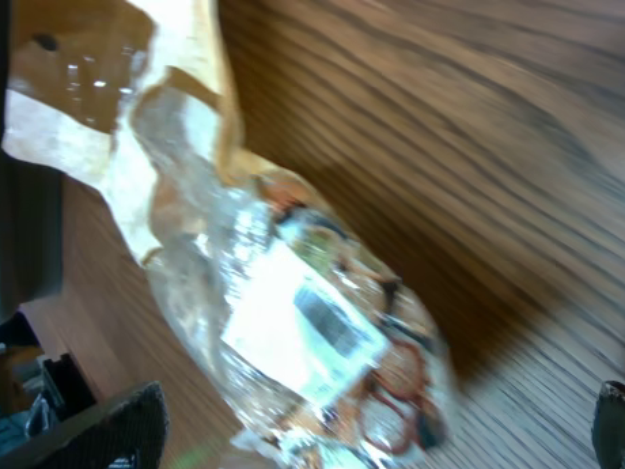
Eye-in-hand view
> What's the range from the camera to the white barcode label located at [298, 332]?
A. 5 inches B. 3 inches C. 9 inches
A
